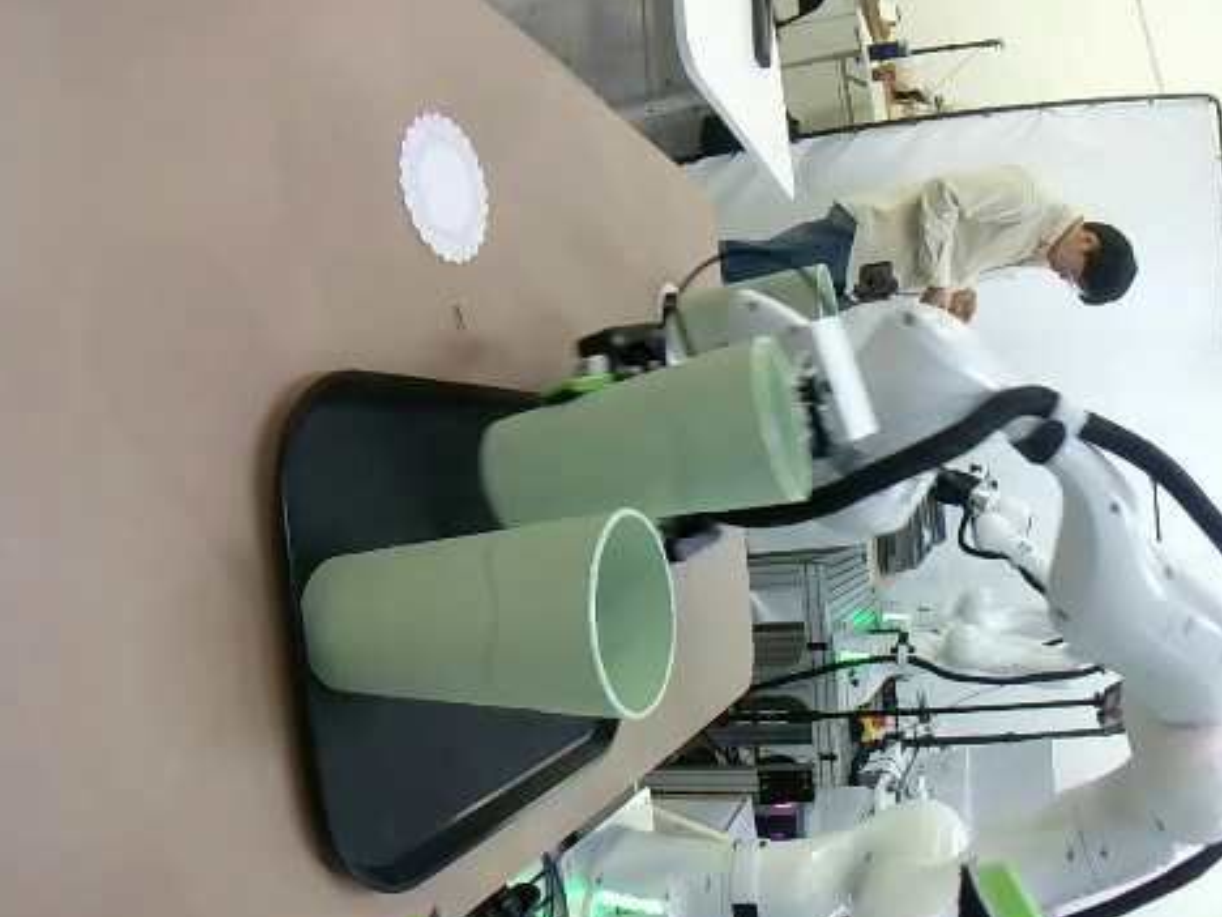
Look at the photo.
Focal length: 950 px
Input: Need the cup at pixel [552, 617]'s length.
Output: ~0.168 m
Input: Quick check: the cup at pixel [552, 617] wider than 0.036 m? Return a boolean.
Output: true
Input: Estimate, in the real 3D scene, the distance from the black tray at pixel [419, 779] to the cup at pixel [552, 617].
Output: ~0.211 m
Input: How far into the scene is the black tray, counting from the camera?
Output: ~0.505 m
